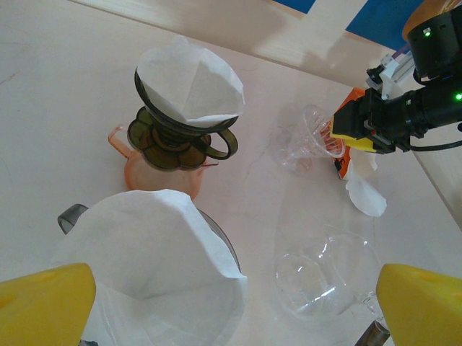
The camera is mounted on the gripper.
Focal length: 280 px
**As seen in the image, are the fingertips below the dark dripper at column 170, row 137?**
Yes.

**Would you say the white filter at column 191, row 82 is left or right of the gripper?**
Left.

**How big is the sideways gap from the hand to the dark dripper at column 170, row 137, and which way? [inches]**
Left by 3 in.

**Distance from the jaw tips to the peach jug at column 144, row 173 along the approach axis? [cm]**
26 cm.

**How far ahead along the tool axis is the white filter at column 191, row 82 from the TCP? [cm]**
22 cm.

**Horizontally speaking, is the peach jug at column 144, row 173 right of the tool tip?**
No.

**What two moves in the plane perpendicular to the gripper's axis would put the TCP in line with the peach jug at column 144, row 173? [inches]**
Left by 5 in / down by 4 in.

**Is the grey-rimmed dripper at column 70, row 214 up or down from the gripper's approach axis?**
Down.

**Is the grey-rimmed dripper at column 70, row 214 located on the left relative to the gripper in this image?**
Yes.

